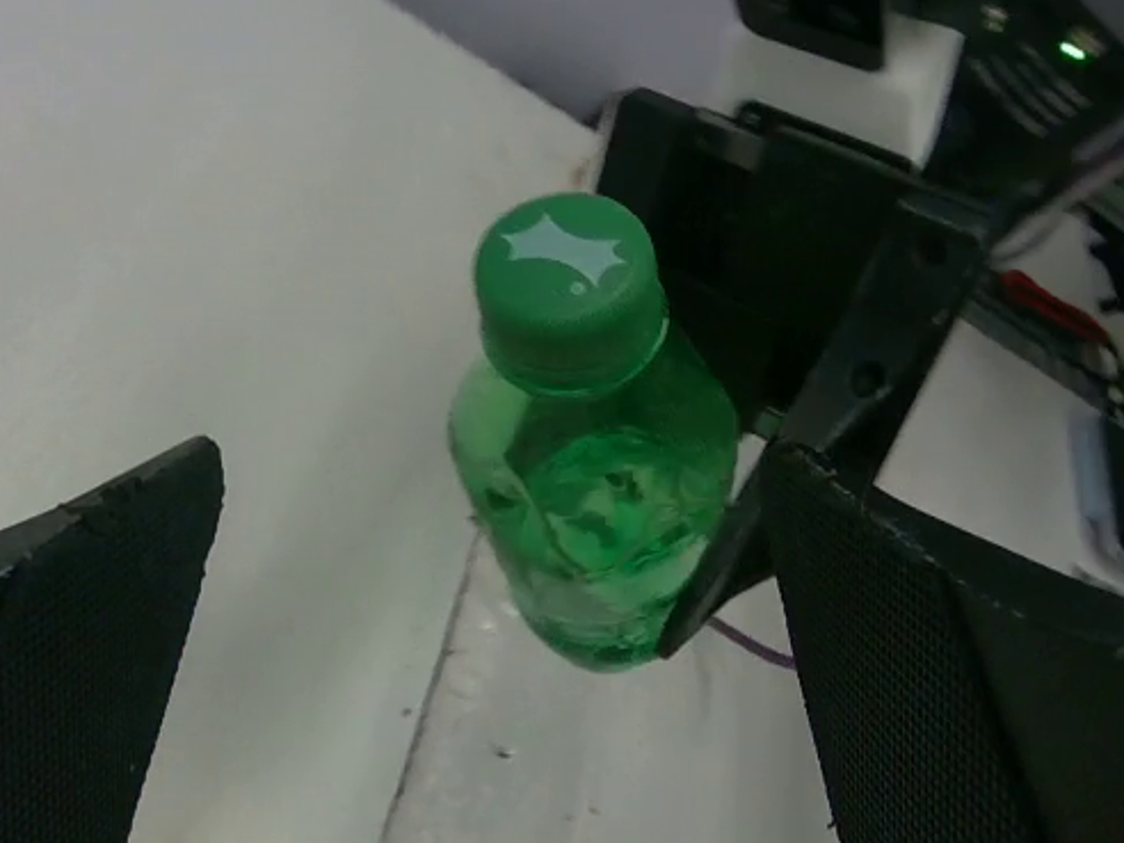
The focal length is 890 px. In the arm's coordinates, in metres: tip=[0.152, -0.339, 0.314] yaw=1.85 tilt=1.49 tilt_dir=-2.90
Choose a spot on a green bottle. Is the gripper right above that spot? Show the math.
Green bottle: pixel (599, 460)
Where the gripper would land: (169, 794)
Error right in the image ≈ 0.029 m
Error up in the image ≈ 0.019 m
Image right, in the arm's axes = (cos(yaw), sin(yaw)) = (cos(1.85), sin(1.85)) = (-0.276, 0.961)
Image up, in the arm's axes = (-sin(yaw), cos(yaw)) = (-0.961, -0.276)
Move = error right × image right + error up × image up = 0.029 × (-0.276, 0.961) + 0.019 × (-0.961, -0.276) = (-0.026, 0.023) m
Target = tip + move = (0.152, -0.339) + (-0.026, 0.023) = (0.126, -0.316) m
Length of the move = √((-0.026)² + 0.023²) = 0.035 m
Lined up (within 0.02 m)? 0.035 ≥ 0.02, so no
